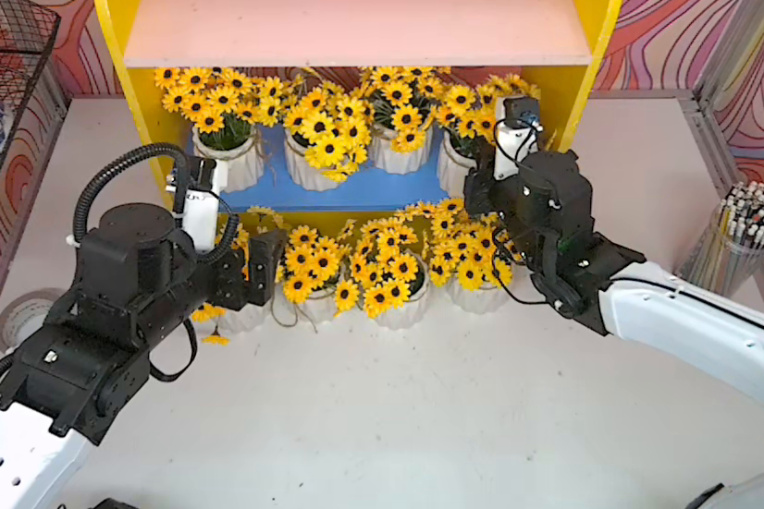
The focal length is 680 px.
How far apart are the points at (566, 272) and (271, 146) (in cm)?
42.5
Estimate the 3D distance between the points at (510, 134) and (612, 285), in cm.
19.1
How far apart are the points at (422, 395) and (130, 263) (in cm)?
51.3
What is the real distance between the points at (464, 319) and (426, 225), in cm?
15.9
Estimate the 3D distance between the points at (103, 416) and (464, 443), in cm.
50.0
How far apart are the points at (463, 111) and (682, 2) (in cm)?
56.1
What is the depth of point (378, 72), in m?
0.853
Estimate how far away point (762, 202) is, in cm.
85.3
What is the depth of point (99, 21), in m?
0.665
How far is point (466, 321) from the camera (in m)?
0.952
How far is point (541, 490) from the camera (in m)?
0.828
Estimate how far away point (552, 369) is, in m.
0.903
